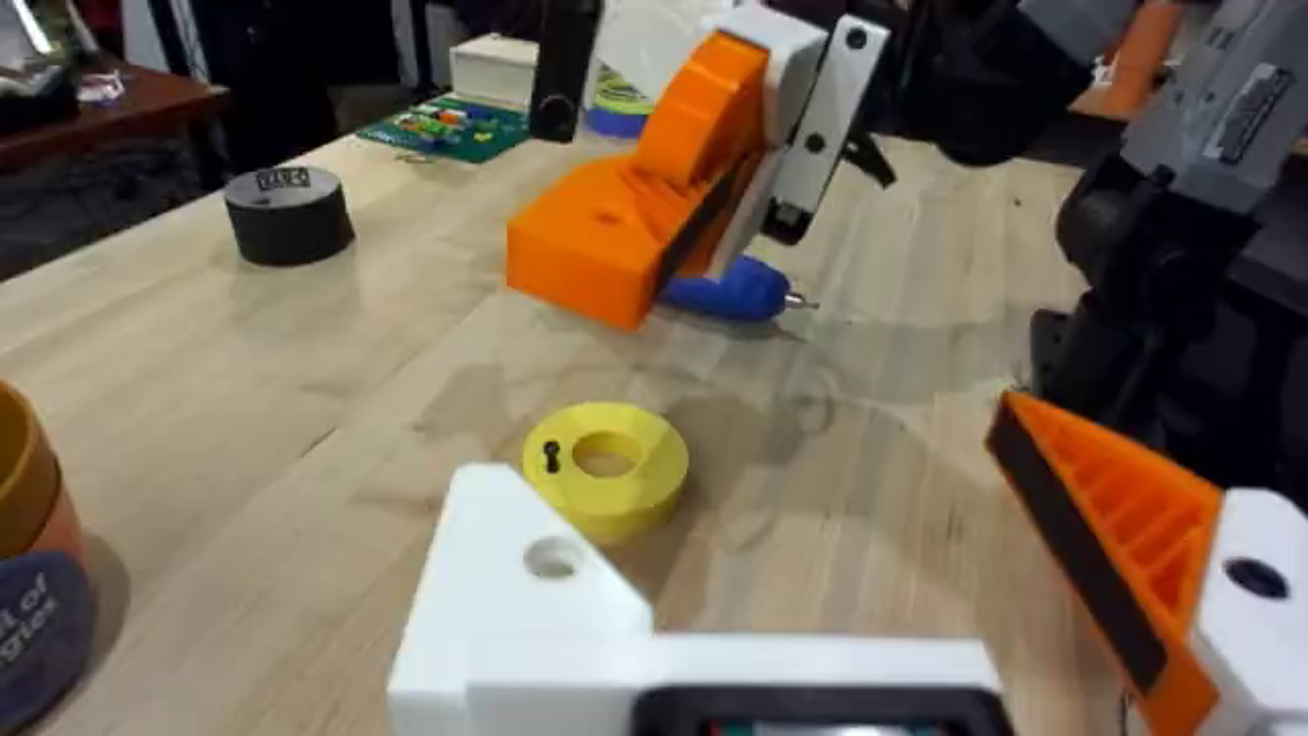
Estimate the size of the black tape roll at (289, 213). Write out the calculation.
Actual span: about 8.3 cm
Edge pixels: (233, 229), (343, 201)
Span in pixels = sqrt((343 - 233)^2 + (229 - 201)^2) = 114 px
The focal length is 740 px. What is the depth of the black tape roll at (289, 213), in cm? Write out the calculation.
Distance = focal length * actual span / span in pixels = 740 * 8.3 / 114 = 53.9 cm
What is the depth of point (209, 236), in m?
0.612
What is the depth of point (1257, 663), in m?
0.125
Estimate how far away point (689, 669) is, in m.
0.102
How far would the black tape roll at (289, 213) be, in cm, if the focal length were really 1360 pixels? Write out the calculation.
Distance = focal length * actual span / span in pixels = 1360 * 8.3 / 114 = 99.0 cm
